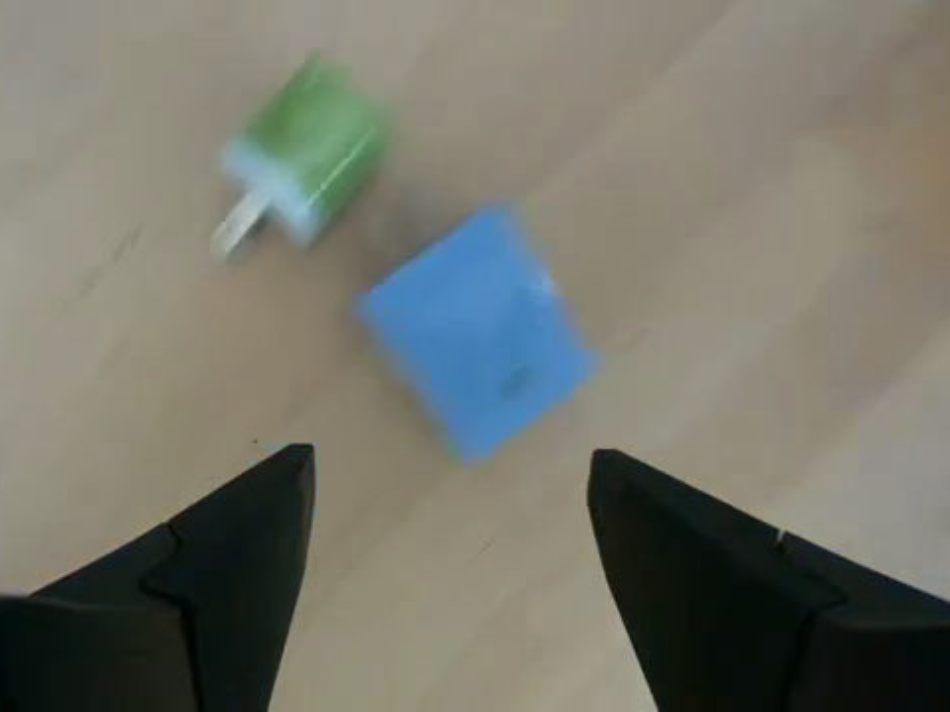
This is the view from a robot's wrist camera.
- If someone looked at this image through the back of the sheet, on which side of the green plug @ (307,147) would they see the blue block @ (477,335), left or right?
- Left
- If something is placed just right of the green plug @ (307,147) in the picture, is it on the side of the green plug @ (307,147) that faces the blue block @ (477,335)?
- Yes
